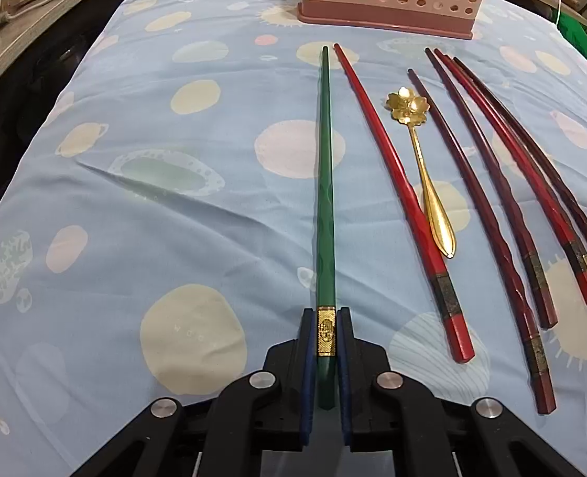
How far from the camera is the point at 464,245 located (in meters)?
0.141

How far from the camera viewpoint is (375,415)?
65 millimetres

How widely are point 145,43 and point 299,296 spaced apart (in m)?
0.286

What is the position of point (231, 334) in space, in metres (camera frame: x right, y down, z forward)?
(-0.025, 0.038, 0.124)

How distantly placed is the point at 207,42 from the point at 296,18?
9.2cm

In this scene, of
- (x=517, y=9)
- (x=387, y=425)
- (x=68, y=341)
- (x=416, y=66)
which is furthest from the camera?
(x=517, y=9)

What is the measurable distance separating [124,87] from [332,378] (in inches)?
9.78

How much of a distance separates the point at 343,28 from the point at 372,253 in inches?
8.97

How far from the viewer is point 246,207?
152mm

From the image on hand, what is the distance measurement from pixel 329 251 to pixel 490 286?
79 mm

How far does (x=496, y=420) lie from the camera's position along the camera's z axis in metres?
0.052

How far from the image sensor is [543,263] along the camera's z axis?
13.5 centimetres

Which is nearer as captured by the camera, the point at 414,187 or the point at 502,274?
the point at 502,274

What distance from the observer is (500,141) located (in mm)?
178

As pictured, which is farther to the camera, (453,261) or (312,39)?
(312,39)

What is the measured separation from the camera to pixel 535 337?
0.372 feet

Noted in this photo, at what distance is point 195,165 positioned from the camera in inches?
6.56

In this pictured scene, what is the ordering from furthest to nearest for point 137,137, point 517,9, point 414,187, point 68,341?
point 517,9
point 137,137
point 414,187
point 68,341

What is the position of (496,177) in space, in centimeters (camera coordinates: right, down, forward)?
(11.8, -3.6, 16.0)

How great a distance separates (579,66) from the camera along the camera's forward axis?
26.9 cm

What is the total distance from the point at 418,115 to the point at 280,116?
3.43 inches

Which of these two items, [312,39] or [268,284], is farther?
[312,39]

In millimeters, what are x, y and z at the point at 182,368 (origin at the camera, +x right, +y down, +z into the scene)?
(-45, 52, 117)
